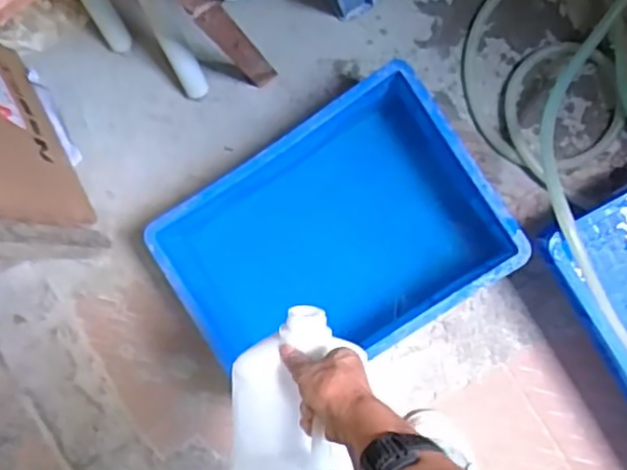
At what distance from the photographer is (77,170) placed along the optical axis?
122.8 cm

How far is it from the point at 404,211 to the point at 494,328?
25.0 centimetres

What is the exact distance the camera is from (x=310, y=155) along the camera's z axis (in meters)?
1.119

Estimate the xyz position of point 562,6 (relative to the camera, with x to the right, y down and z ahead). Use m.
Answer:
(0.412, -0.379, 1.095)

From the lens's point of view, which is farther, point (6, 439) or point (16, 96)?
point (6, 439)

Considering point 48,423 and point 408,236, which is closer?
point 408,236

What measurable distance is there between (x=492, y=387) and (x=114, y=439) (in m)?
0.675

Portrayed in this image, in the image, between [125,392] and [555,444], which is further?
[125,392]

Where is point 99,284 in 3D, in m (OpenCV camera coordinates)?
(-0.389, 0.091, 1.234)

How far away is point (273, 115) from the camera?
46.79 inches

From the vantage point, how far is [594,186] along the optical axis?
3.595 feet

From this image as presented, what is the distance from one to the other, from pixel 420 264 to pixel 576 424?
368mm

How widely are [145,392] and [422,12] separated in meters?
0.821

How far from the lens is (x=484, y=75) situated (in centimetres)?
112.0

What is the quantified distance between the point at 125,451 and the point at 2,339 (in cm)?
30.6

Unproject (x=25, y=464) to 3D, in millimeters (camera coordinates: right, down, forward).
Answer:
(-526, 421, 1248)

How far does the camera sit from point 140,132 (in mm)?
1213

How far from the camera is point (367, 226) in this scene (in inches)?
44.49

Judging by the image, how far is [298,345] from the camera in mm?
629

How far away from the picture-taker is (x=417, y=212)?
110.7cm

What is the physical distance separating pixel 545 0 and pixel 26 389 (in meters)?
1.130
